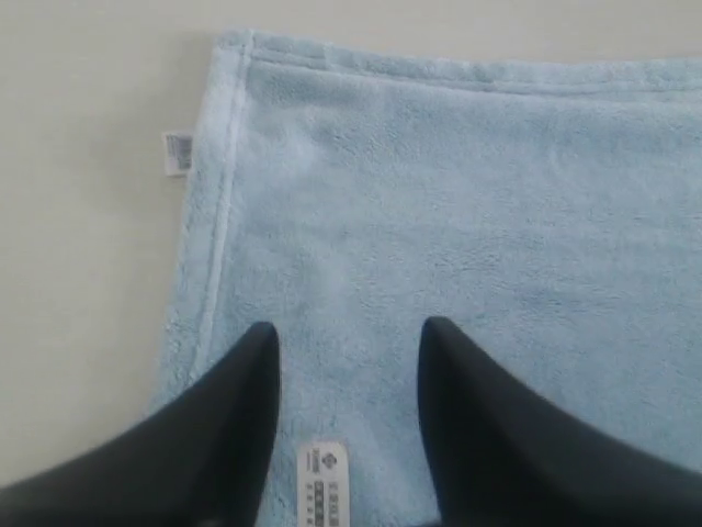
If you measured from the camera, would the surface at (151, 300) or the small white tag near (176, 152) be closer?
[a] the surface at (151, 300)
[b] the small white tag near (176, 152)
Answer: [a] the surface at (151, 300)
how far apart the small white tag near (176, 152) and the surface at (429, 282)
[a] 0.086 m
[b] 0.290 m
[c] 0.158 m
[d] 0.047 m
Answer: [c] 0.158 m
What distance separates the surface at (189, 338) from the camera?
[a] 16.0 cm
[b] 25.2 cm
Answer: [b] 25.2 cm
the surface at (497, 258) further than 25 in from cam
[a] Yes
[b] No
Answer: [b] No
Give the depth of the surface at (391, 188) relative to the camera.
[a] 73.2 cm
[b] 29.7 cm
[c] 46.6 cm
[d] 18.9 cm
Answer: [b] 29.7 cm
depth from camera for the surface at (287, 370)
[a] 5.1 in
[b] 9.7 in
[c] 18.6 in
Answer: [b] 9.7 in
